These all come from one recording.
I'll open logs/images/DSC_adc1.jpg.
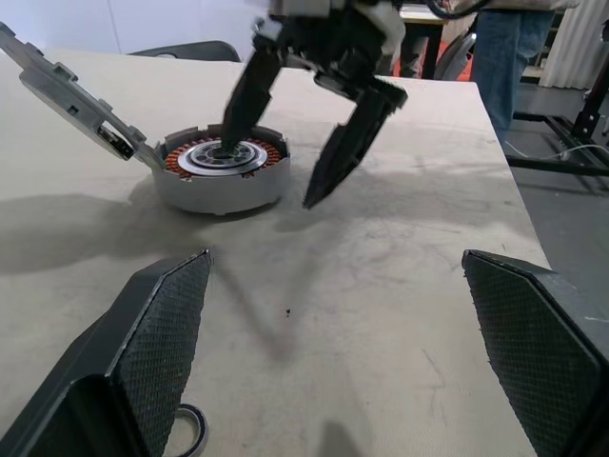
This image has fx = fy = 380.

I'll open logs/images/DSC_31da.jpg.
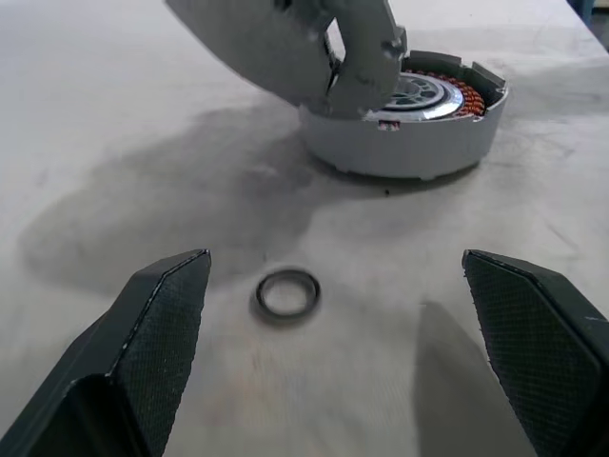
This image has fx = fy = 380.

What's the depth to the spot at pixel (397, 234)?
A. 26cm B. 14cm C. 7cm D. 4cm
B. 14cm
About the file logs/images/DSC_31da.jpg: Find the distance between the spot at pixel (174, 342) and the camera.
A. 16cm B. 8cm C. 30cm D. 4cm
B. 8cm
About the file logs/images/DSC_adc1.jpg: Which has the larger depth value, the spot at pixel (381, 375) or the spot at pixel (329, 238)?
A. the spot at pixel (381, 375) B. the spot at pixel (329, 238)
B. the spot at pixel (329, 238)
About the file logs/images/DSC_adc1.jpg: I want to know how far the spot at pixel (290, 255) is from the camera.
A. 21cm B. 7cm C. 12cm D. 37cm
A. 21cm
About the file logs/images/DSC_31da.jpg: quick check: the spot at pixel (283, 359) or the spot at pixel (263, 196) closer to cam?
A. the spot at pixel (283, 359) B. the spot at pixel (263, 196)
A. the spot at pixel (283, 359)
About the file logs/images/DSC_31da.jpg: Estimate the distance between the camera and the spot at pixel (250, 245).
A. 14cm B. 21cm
A. 14cm
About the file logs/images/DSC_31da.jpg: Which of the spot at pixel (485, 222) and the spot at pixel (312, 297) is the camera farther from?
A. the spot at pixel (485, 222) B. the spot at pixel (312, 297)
A. the spot at pixel (485, 222)
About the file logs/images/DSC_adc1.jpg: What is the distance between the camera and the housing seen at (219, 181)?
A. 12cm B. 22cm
B. 22cm
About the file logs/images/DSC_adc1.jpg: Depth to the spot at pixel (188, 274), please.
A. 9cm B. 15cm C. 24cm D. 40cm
A. 9cm
